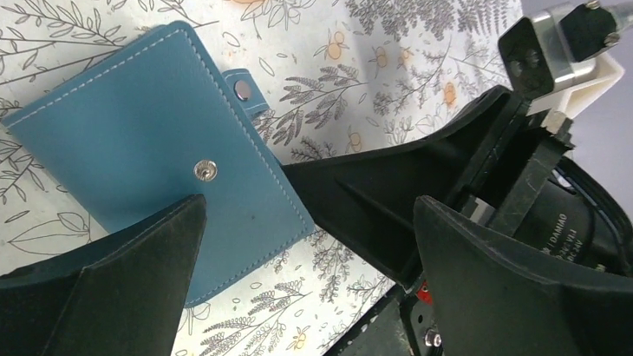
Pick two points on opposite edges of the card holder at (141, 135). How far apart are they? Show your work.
True size ≈ 10.0 cm
Edge pixels: (102, 62), (242, 276)
Apparent size = √((242 - 102)² + (276 - 62)²) = 256 px
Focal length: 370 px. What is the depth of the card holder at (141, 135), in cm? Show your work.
Distance from the camera = focal length · true size / apparent size = 370 · 10.0 / 256 = 14.5 cm
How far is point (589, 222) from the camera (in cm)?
16.0
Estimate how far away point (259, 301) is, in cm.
20.5
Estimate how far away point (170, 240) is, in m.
0.114
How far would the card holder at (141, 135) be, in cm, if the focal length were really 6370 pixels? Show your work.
Distance from the camera = focal length · true size / apparent size = 6370 · 10.0 / 256 = 248.8 cm
